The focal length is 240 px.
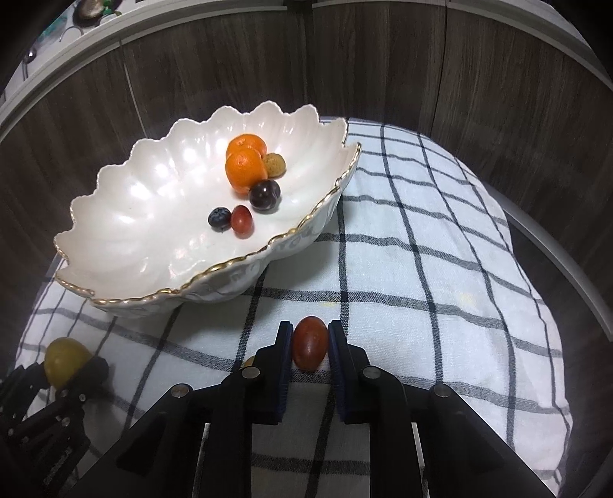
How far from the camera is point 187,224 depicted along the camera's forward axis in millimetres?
199

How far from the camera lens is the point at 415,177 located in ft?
0.77

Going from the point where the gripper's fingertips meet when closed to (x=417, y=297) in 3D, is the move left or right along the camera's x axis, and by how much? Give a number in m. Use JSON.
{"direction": "right", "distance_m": 0.072}

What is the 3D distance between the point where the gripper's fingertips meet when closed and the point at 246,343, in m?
0.04

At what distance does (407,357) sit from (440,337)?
27 mm

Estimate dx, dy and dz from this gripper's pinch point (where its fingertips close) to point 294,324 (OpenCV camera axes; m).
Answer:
(-0.010, 0.001, 0.016)

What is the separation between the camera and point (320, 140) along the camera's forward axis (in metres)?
0.21

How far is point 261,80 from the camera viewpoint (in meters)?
0.45

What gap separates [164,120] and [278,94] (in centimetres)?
30.3

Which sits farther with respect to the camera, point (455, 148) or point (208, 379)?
point (455, 148)

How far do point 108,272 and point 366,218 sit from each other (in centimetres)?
23.1

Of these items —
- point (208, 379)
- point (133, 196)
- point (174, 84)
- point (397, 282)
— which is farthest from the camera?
point (174, 84)

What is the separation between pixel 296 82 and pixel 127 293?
64.5 centimetres

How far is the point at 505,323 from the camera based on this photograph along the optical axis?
11.9 centimetres

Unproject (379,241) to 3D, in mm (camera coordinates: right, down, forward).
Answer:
(56, -18, 181)

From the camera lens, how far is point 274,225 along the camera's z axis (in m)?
0.19

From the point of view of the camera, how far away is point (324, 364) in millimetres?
127

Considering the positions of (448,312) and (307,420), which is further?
(448,312)

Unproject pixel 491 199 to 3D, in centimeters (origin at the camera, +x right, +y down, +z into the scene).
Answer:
(21.2, -7.6, 20.7)

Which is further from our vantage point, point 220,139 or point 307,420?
point 220,139

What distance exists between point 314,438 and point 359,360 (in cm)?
6.0

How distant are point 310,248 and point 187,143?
0.743ft

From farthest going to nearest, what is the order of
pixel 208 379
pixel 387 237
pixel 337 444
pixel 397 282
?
pixel 387 237 → pixel 397 282 → pixel 208 379 → pixel 337 444

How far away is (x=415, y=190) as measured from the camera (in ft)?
0.72

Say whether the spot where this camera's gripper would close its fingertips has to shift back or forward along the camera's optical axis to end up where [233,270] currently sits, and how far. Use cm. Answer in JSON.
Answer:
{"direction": "back", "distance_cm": 3.7}

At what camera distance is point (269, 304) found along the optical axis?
0.15 m

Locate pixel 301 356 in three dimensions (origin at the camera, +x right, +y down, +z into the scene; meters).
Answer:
(-0.004, 0.050, 0.120)
